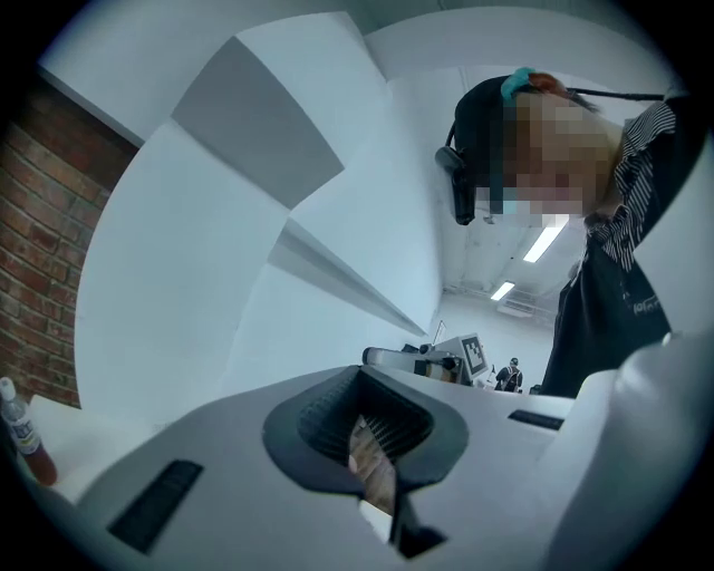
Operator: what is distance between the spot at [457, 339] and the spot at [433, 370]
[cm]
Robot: 6.6 cm
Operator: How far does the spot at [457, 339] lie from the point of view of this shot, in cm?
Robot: 23.0 cm
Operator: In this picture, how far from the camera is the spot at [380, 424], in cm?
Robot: 8.1 cm
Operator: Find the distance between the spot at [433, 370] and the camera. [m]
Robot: 0.205 m
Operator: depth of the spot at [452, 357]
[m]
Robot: 0.223 m
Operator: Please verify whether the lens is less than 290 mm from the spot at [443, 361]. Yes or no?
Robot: yes
